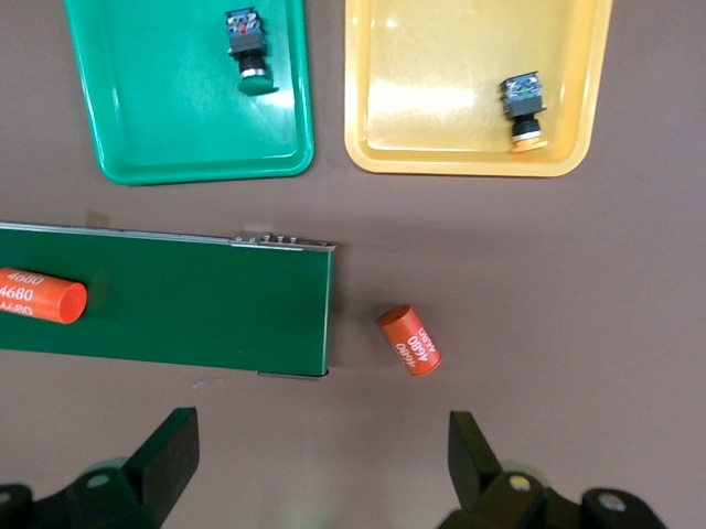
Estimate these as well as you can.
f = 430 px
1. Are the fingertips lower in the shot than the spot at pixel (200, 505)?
Nope.
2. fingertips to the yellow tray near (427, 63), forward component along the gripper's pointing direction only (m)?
0.334 metres.
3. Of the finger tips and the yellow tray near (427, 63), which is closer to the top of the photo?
The yellow tray near (427, 63).
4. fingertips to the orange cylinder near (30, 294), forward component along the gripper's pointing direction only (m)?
0.295 metres.
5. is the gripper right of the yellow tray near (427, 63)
Nope.
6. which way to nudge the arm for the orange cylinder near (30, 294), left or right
Left.
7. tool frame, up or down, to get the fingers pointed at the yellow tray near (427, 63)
Up.
